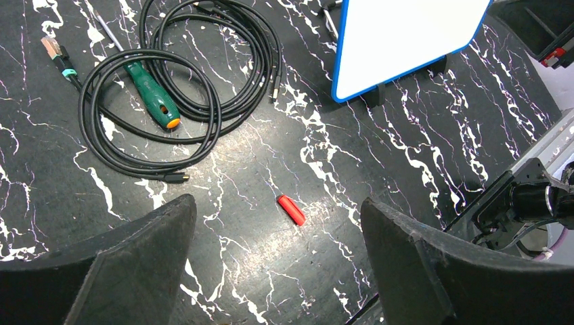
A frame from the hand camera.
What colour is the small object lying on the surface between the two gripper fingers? Red
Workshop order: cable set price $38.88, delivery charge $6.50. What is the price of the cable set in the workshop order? The cable set is priced at $38.88.
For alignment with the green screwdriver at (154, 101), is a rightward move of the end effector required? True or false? False.
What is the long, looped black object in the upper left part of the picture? A coiled black cable
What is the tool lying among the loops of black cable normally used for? It is normally used for turning screws.
